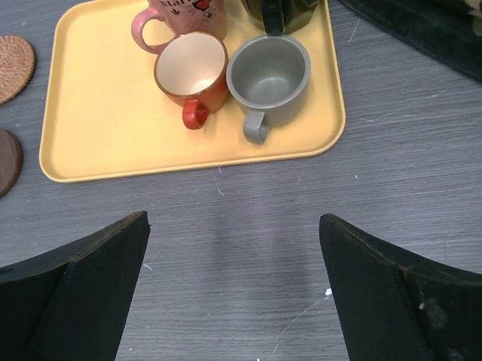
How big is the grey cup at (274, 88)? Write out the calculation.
True size ~ 7.5 cm
Opposite edges: (257, 37), (286, 124)
Size in the image = sqrt((286 - 257)**2 + (124 - 37)**2) = 92 px
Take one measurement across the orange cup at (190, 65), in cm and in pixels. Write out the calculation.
True size ~ 7.1 cm
Opposite edges: (173, 39), (220, 108)
Size in the image = sqrt((220 - 173)**2 + (108 - 39)**2) = 83 px
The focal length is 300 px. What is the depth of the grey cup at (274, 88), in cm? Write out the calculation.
Depth = focal length * true size / size in the image = 300 * 7.5 / 92 = 24.5 cm
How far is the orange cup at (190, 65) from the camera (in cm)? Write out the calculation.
Depth = focal length * true size / size in the image = 300 * 7.1 / 83 = 25.7 cm
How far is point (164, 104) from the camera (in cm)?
30.5
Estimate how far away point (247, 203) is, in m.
0.27
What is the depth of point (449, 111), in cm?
24.9
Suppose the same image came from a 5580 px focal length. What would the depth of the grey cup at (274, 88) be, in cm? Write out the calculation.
Depth = focal length * true size / size in the image = 5580 * 7.5 / 92 = 454.9 cm
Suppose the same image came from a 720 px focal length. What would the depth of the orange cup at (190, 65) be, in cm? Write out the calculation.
Depth = focal length * true size / size in the image = 720 * 7.1 / 83 = 61.6 cm
